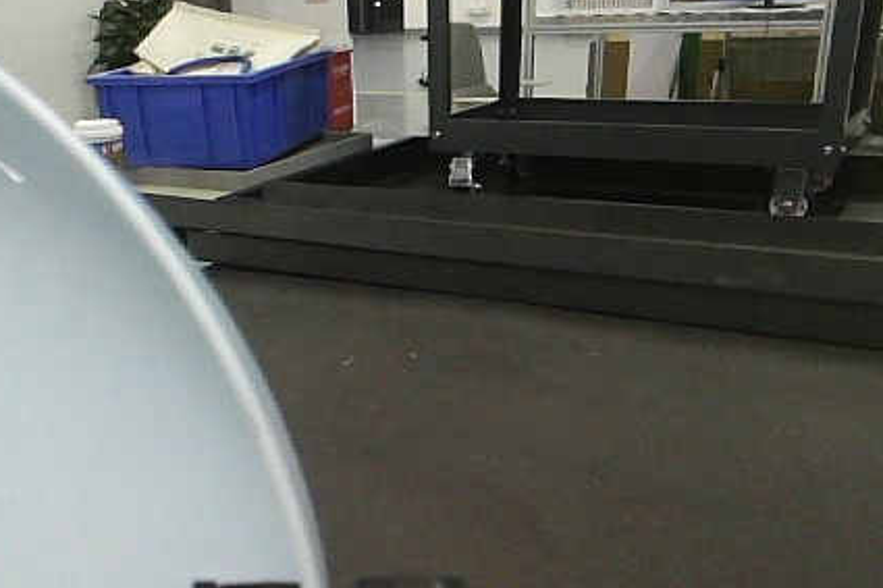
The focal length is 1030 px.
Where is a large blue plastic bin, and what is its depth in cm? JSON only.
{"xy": [206, 123], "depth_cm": 184.9}
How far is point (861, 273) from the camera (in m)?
0.877
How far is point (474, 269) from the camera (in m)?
1.079
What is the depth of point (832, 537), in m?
0.637
